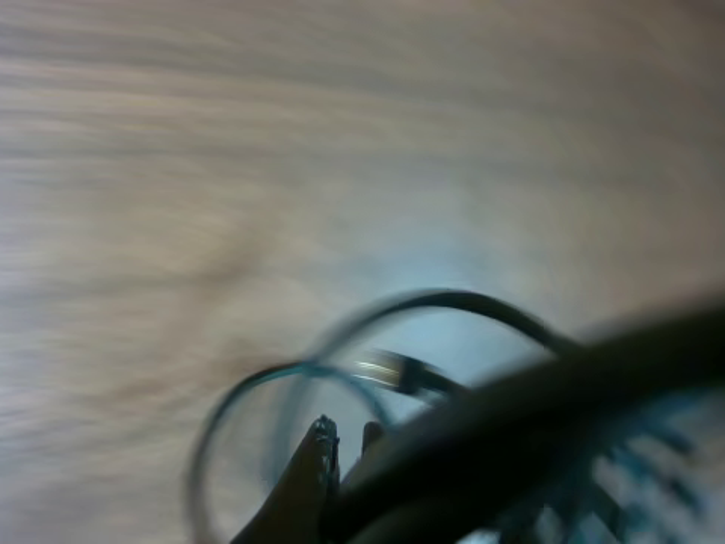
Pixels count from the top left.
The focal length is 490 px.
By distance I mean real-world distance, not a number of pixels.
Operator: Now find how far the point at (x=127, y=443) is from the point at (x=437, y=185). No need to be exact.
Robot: It's about 9 inches.
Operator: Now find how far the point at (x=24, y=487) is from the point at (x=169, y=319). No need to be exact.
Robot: It's about 3 inches.
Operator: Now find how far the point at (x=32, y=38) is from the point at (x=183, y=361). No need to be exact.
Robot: It's about 6 inches.
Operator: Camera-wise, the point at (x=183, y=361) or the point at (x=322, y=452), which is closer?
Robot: Closer: the point at (x=322, y=452)
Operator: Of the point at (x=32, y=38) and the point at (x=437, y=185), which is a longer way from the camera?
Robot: The point at (x=437, y=185) is further.
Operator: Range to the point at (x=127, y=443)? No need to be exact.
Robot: Maybe 9 inches.
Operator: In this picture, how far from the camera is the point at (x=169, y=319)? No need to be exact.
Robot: It's roughly 9 inches from the lens.
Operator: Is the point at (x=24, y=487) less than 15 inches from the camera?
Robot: yes
